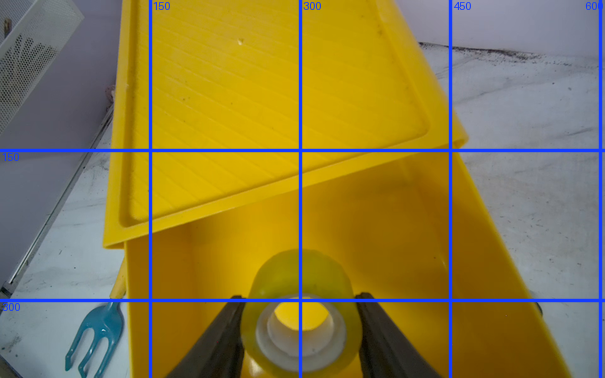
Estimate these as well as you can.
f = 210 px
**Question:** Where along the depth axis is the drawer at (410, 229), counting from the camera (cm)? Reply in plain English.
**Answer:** In camera coordinates, the drawer at (410, 229) has a depth of 14.8 centimeters.

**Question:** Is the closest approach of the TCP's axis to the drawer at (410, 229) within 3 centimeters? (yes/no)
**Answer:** no

